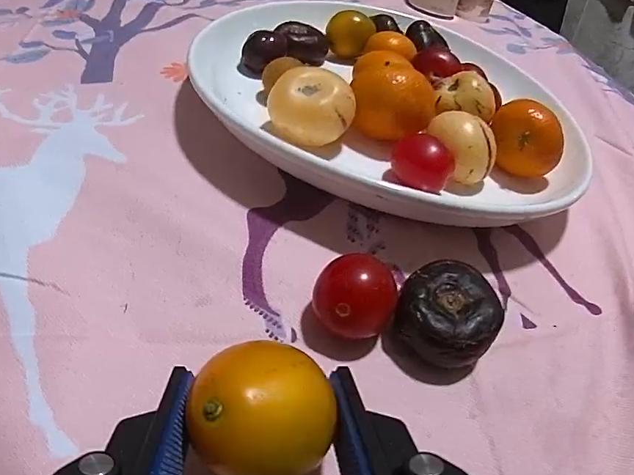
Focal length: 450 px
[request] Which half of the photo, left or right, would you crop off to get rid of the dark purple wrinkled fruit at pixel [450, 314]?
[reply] right
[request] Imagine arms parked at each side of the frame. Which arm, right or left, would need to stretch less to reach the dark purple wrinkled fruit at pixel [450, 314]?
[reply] right
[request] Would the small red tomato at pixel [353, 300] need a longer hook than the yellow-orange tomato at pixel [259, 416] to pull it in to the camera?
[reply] yes
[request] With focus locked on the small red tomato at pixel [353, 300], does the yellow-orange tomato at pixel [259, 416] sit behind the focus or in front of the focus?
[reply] in front of the focus
